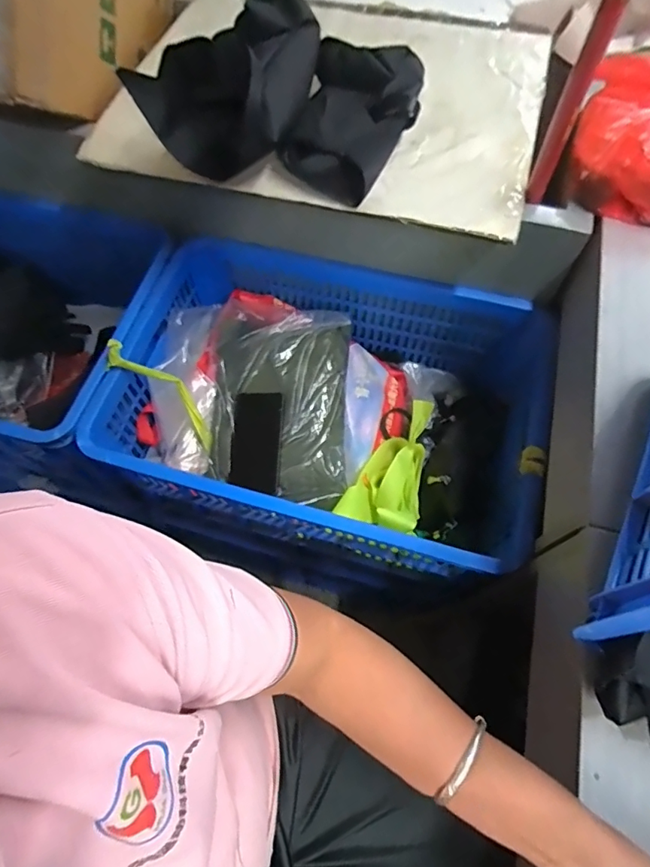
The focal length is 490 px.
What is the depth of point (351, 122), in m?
0.629
